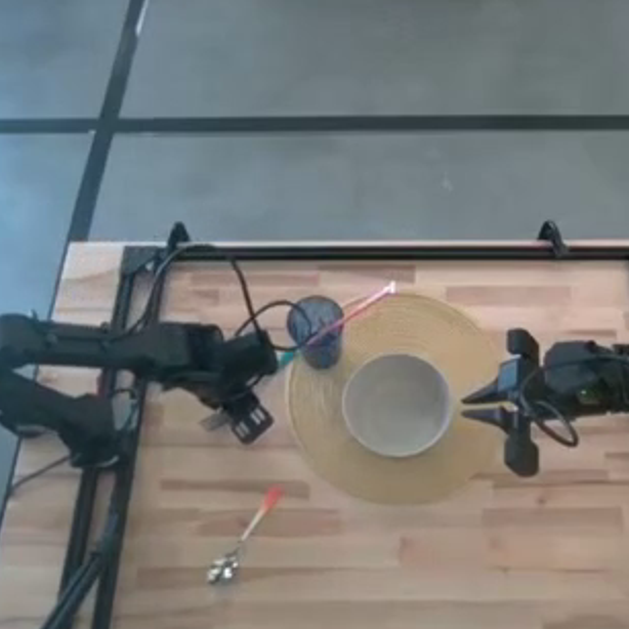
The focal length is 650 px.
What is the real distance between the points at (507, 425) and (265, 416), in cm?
35.4
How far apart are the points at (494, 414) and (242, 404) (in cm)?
38.3
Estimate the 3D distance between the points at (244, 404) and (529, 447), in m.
0.430
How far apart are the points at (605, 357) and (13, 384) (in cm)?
68.8
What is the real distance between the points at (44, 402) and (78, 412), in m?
0.067
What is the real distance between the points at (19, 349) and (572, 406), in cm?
62.6
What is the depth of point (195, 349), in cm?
82.1
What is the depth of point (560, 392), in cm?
79.3
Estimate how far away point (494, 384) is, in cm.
86.2
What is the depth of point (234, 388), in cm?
95.2
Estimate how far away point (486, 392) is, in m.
0.867
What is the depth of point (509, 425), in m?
0.826
